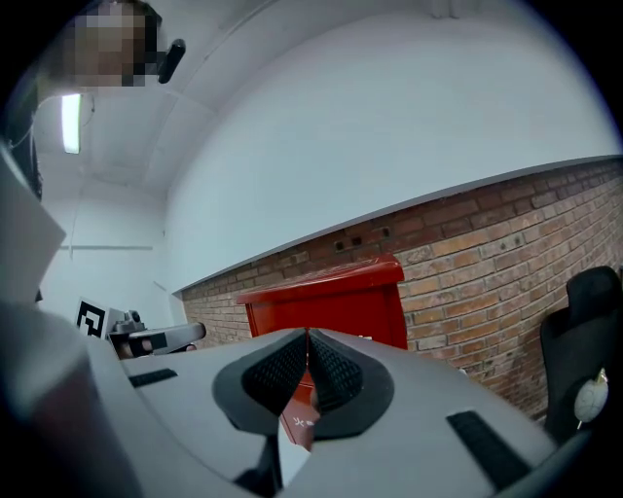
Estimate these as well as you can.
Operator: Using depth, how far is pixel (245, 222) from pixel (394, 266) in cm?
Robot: approximately 71.5 centimeters
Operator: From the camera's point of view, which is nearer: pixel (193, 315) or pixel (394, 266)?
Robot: pixel (394, 266)
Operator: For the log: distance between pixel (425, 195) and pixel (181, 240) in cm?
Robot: approximately 192.6 centimeters
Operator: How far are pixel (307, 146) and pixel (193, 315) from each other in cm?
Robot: approximately 219.8 centimeters
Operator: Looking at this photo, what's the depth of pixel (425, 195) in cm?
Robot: approximately 35.5 centimeters
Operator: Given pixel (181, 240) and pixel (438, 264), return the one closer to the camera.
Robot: pixel (438, 264)
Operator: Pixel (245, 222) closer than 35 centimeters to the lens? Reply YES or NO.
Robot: NO
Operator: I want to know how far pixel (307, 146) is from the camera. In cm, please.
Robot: approximately 54.5 centimeters
